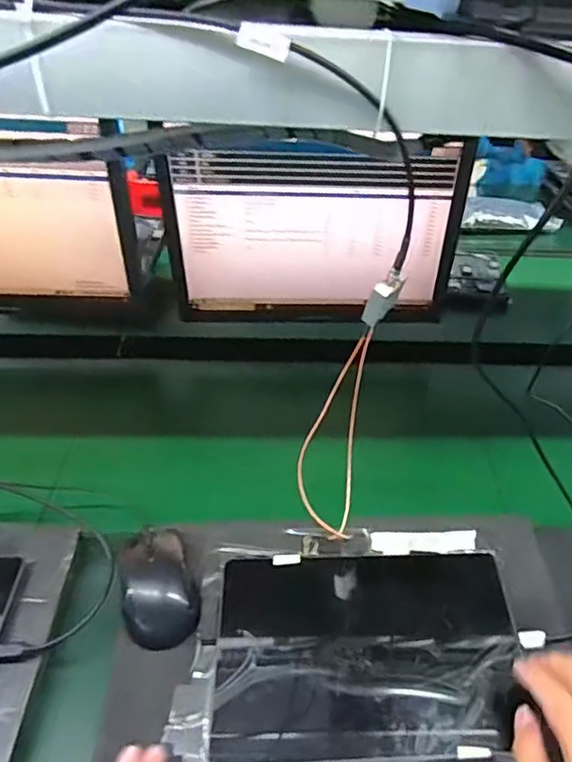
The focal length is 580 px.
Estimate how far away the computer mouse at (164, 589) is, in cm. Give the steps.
Opposite edges: (154, 529), (162, 651)
Actual span ≈ 10.7 cm
Span in pixels = √((162 - 154)² + (651 - 529)²) = 122 px
Distance from the camera = focal length · actual span / span in pixels = 580 · 10.7 / 122 = 50.9 cm
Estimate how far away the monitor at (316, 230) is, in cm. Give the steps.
Opposite edges: (166, 234), (460, 224)
Actual span ≈ 37.6 cm
Span in pixels = √((460 - 166)² + (234 - 224)²) = 294 px
Distance from the camera = focal length · actual span / span in pixels = 580 · 37.6 / 294 = 74.2 cm
